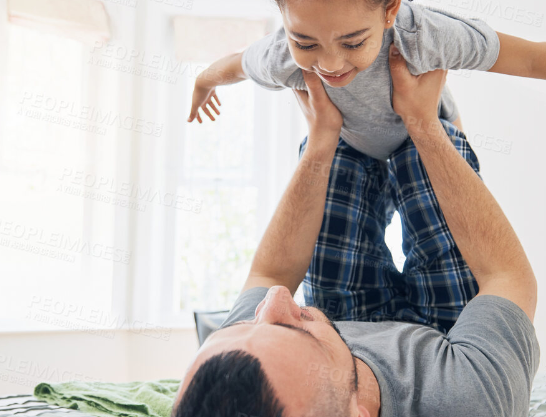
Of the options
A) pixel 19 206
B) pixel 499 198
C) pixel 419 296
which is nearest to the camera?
pixel 419 296

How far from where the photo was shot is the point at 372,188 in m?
1.64

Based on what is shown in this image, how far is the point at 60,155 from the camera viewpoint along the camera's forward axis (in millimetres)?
3932

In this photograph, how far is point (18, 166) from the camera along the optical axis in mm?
3765

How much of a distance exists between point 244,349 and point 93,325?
10.8ft

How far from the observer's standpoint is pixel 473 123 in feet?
10.8

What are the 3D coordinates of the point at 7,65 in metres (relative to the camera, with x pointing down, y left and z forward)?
(-0.81, 1.50, 3.72)

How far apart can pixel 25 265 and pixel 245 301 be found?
283 centimetres

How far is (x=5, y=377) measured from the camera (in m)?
3.37

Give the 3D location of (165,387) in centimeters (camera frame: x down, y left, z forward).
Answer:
(49, 29, 174)

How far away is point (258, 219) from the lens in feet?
14.1

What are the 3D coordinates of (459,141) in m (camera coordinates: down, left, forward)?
(-0.18, -0.49, 1.59)

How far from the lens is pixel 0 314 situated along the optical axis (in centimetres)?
364

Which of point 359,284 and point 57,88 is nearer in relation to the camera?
point 359,284

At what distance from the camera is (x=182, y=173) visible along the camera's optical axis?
4276 millimetres

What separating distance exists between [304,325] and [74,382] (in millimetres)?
931

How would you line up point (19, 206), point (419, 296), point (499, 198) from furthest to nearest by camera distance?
point (19, 206) > point (499, 198) > point (419, 296)

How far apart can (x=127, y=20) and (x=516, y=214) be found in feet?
9.07

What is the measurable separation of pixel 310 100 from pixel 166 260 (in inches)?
113

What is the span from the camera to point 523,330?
40.4 inches

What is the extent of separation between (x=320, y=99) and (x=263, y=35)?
313 cm

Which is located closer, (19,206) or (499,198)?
(499,198)
